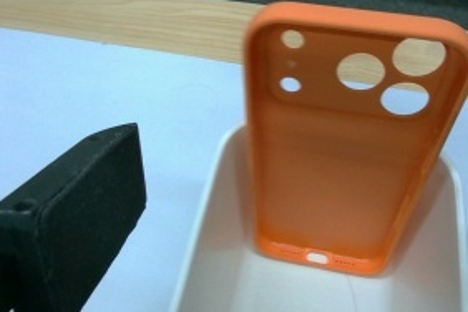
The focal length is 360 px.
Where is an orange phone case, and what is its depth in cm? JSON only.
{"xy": [344, 155], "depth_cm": 15.3}
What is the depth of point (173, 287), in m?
0.207
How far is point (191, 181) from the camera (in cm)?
24.3
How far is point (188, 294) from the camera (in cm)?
12.6
